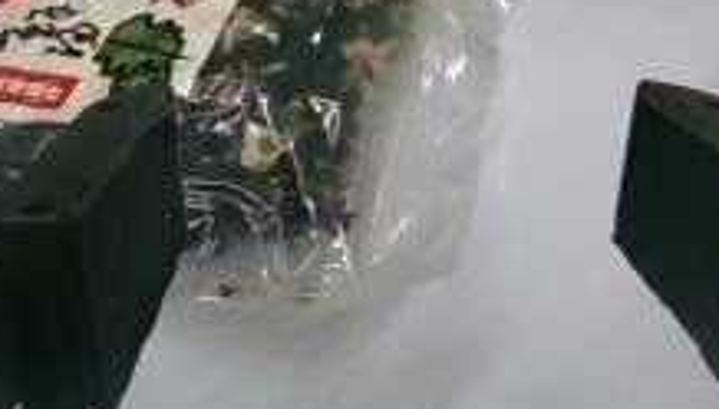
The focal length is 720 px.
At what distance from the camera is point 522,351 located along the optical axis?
18.4 cm

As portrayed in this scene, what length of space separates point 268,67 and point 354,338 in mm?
81

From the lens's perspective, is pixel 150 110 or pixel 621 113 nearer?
pixel 150 110

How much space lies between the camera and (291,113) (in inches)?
7.83

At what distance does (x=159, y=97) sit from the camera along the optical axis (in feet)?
0.338

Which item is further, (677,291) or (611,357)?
(611,357)

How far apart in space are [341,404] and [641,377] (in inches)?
2.96

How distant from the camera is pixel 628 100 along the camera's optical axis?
0.771 ft

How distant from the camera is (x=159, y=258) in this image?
0.099 m

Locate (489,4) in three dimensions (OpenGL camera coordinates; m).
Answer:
(0.047, 0.073, -0.257)

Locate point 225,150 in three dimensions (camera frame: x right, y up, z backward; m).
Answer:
(-0.035, 0.015, -0.189)

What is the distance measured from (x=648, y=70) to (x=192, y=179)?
15.8cm

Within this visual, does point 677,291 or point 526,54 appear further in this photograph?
point 526,54

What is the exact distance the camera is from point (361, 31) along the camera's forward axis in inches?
8.94

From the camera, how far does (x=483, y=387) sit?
179 millimetres

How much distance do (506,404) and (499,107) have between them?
0.323ft

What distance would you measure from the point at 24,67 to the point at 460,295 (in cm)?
14.0

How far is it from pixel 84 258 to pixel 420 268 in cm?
12.5

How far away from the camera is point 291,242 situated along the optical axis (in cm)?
18.1

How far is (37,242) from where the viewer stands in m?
0.073

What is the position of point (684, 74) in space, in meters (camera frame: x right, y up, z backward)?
(0.111, 0.045, -0.242)

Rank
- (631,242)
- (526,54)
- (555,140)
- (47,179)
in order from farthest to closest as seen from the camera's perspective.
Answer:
1. (526,54)
2. (555,140)
3. (631,242)
4. (47,179)

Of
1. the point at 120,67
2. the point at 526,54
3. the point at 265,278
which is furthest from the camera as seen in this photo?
the point at 526,54
